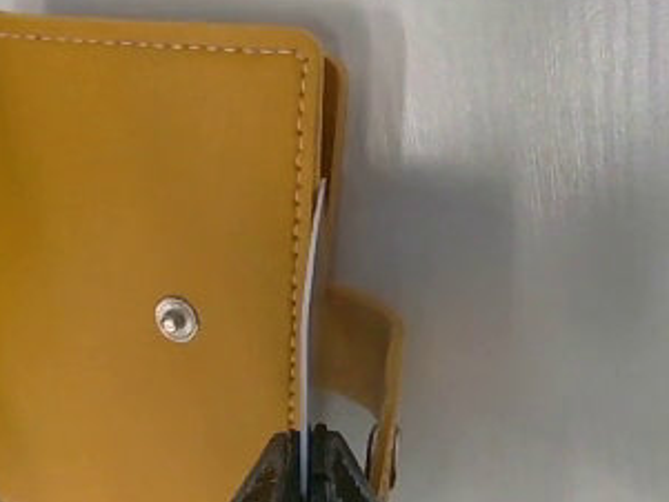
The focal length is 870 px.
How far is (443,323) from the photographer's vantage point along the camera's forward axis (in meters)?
0.153

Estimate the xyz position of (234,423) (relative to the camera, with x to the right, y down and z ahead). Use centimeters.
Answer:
(-1.9, 3.2, 16.0)

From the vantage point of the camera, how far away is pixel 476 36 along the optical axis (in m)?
0.138

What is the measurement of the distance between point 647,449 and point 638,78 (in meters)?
0.059

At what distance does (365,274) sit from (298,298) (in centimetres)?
1.6

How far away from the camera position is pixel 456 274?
0.150 metres

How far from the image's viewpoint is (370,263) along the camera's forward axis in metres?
0.158

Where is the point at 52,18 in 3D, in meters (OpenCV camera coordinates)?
(-0.047, -0.039, 0.150)

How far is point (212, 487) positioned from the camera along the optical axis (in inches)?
6.55

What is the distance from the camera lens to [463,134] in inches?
5.63

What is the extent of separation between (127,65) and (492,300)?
72 millimetres

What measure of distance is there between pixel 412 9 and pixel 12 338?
0.099 m

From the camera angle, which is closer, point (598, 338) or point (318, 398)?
point (598, 338)

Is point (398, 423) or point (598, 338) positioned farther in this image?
point (398, 423)

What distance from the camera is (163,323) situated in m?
0.159

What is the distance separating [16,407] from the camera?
0.177 m

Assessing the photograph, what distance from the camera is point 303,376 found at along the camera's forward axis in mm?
152

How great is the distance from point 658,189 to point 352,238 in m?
0.053

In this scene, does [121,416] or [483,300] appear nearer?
[483,300]

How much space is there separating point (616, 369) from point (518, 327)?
17mm

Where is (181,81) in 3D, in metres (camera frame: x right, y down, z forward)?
(-0.025, -0.027, 0.144)
